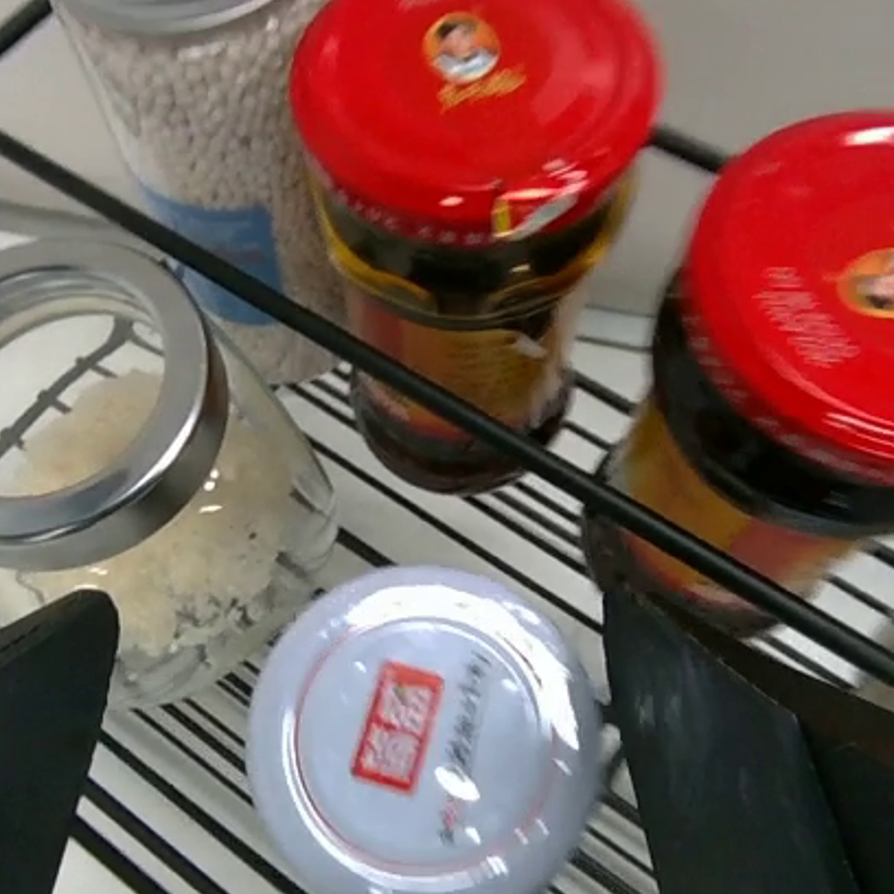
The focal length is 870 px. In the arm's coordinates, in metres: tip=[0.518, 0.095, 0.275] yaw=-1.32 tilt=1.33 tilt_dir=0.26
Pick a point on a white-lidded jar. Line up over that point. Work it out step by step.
White-lidded jar: at (423, 754)
Going straight down, the gripper lands at: (359, 612)
Error right in the picture ≈ 0.011 m
Error up in the picture ≈ -0.025 m
Picture right, in the arm's axes = (cos(yaw), sin(yaw)) = (cos(-1.32), sin(-1.32)) = (0.248, -0.969)
Picture up, in the arm's axes = (-sin(yaw), cos(yaw)) = (0.969, 0.248)
Move = error right × picture right + error up × picture up = 0.011 × (0.248, -0.969) + (-0.025) × (0.969, 0.248) = (-0.021, -0.017) m
New position = tip + move = (0.518, 0.095) + (-0.021, -0.017) = (0.497, 0.078) m
Distance to move = √((-0.021)² + (-0.017)²) = 0.027 m
Lined up already (within 0.02 m)? 0.027 ≥ 0.02, so no
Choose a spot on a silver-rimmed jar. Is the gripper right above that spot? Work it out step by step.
Silver-rimmed jar: at (79, 491)
Going straight down, the gripper lands at: (359, 612)
Error right in the picture ≈ -0.050 m
Error up in the picture ≈ 0.022 m
Picture right, in the arm's axes = (cos(yaw), sin(yaw)) = (cos(-1.32), sin(-1.32)) = (0.248, -0.969)
Picture up, in the arm's axes = (-sin(yaw), cos(yaw)) = (0.969, 0.248)
Move = error right × picture right + error up × picture up = -0.050 × (0.248, -0.969) + 0.022 × (0.969, 0.248) = (0.009, 0.054) m
New position = tip + move = (0.518, 0.095) + (0.009, 0.054) = (0.527, 0.149) m
Distance to move = √(0.009² + 0.054²) = 0.055 m
Lined up (within 0.02 m)? 0.055 ≥ 0.02, so no
